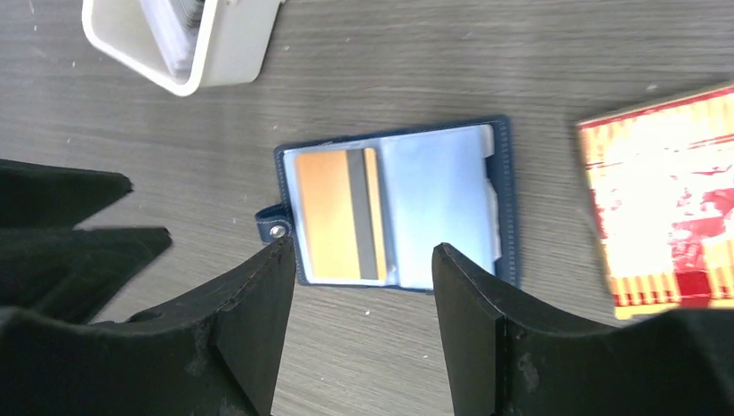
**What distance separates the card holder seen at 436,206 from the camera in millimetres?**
about 221 mm

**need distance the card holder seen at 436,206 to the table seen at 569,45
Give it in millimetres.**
about 106 mm

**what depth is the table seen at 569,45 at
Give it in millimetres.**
about 191 mm

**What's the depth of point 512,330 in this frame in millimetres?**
about 68 mm

